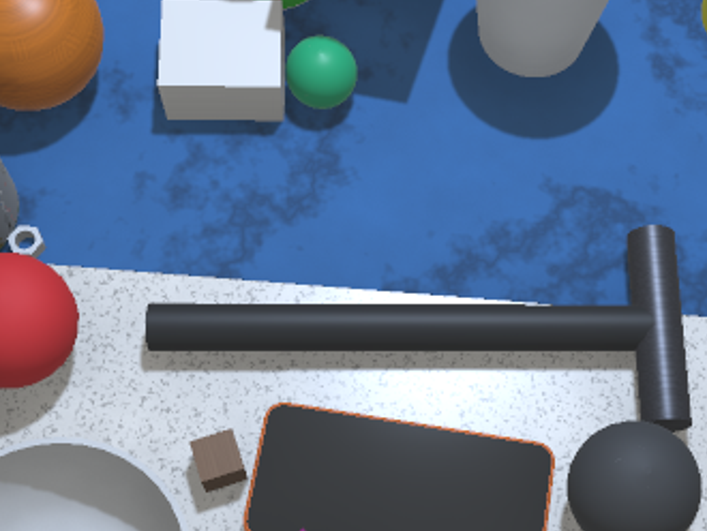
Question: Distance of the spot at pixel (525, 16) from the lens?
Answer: 675 mm

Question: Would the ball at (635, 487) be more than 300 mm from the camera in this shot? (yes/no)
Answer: Yes

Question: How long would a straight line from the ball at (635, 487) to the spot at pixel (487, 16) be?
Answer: 281 mm

